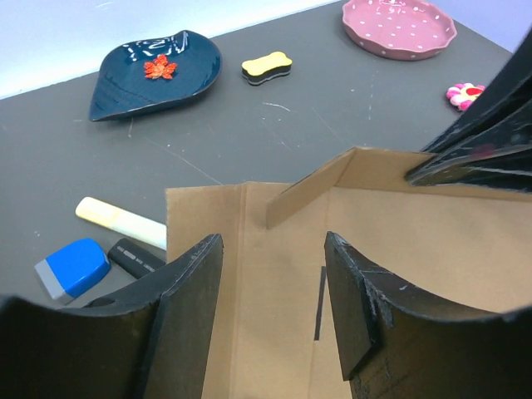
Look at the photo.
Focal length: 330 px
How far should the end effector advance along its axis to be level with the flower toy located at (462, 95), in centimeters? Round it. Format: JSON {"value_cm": 33}
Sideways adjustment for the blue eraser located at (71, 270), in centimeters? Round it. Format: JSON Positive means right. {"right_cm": -18}
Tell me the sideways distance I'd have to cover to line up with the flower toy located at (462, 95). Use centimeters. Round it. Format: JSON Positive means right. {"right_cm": 27}
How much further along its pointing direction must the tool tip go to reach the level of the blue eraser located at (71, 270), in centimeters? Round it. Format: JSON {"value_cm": 5}
